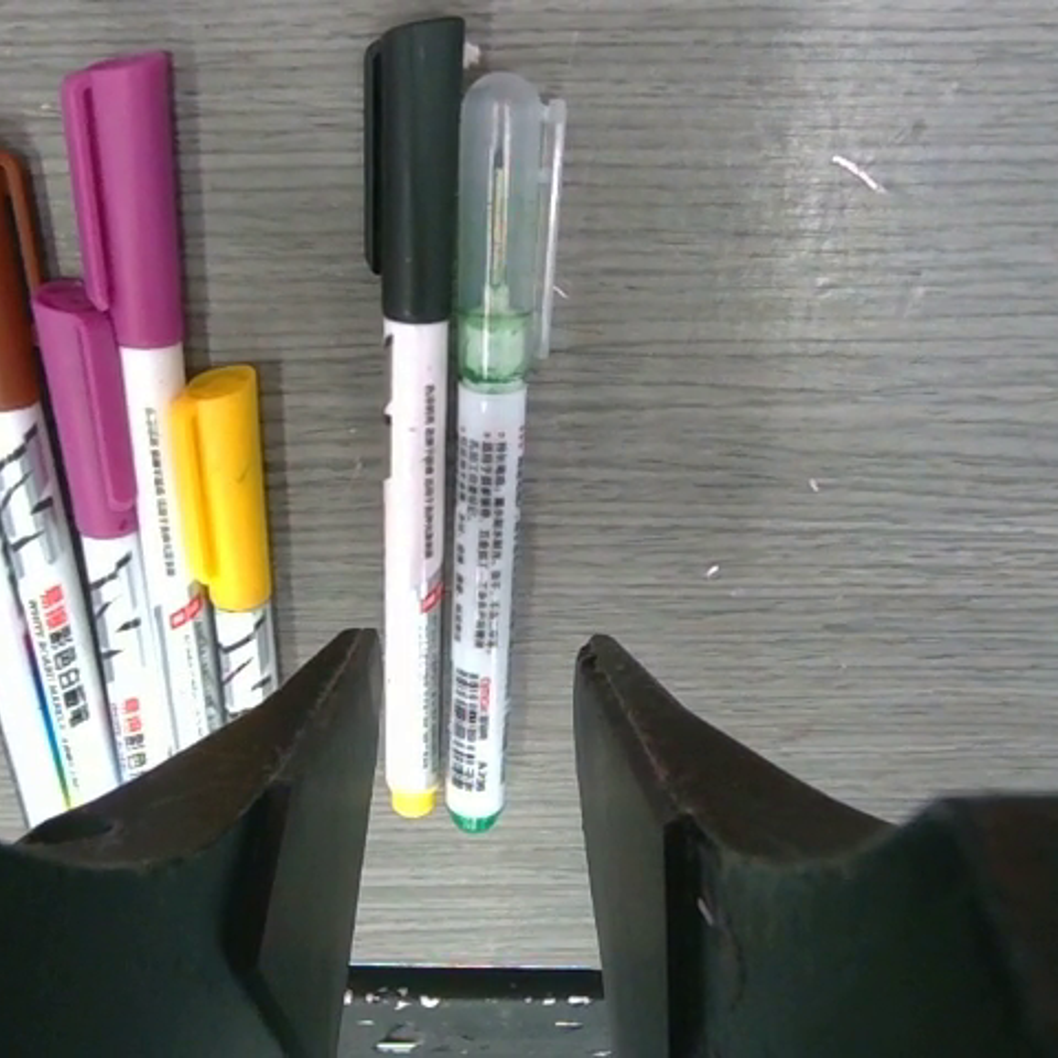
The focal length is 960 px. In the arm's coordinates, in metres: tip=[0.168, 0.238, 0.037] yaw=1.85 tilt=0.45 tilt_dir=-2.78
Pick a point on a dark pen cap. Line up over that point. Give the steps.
Dark pen cap: pixel (415, 56)
Going straight down, the gripper lands at: (478, 593)
Error right in the image ≈ -0.008 m
Error up in the image ≈ 0.085 m
Image right, in the arm's axes = (cos(yaw), sin(yaw)) = (cos(1.85), sin(1.85)) = (-0.276, 0.961)
Image up, in the arm's axes = (-sin(yaw), cos(yaw)) = (-0.961, -0.276)
Move = error right × image right + error up × image up = -0.008 × (-0.276, 0.961) + 0.085 × (-0.961, -0.276) = (-0.079, -0.031) m
Target = tip + move = (0.168, 0.238) + (-0.079, -0.031) = (0.089, 0.207) m
Length of the move = √((-0.079)² + (-0.031)²) = 0.085 m
Lined up already (within 0.02 m)? 0.085 ≥ 0.02, so no
